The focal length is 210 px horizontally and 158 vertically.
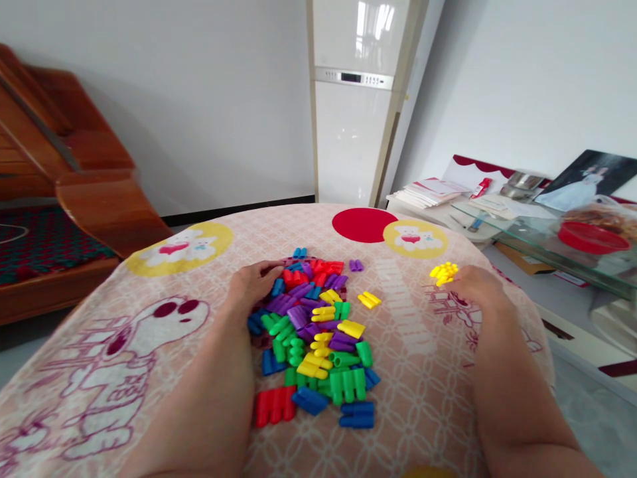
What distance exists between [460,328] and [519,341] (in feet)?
0.41

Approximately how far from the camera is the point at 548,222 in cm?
61.0

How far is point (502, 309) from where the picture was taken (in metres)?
0.23

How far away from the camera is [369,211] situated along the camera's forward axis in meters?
0.71

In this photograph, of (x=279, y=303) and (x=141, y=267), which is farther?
(x=141, y=267)

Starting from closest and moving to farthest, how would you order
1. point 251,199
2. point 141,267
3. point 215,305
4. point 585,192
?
point 215,305
point 141,267
point 585,192
point 251,199

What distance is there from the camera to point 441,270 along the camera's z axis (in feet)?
1.35

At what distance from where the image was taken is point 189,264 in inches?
20.60

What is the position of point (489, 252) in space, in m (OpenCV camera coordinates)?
(0.916, 0.094, 0.936)

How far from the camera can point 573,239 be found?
475mm

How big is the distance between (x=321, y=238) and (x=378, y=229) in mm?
176

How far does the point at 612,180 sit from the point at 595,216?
257 millimetres

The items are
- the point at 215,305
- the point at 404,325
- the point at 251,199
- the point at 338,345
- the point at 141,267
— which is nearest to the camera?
the point at 338,345

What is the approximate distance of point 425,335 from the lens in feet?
1.05

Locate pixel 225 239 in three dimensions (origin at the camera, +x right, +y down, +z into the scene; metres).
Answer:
(-0.217, 0.001, 0.591)

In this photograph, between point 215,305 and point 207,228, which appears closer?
point 215,305

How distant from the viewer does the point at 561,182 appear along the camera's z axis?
67.0 centimetres

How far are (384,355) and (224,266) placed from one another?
0.39 meters

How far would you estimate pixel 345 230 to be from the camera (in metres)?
0.61

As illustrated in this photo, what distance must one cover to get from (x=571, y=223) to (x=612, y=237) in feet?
0.37

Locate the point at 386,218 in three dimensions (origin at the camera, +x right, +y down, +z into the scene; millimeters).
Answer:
(229, -94, 672)

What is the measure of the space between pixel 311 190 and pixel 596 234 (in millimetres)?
1464

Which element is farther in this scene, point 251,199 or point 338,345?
point 251,199
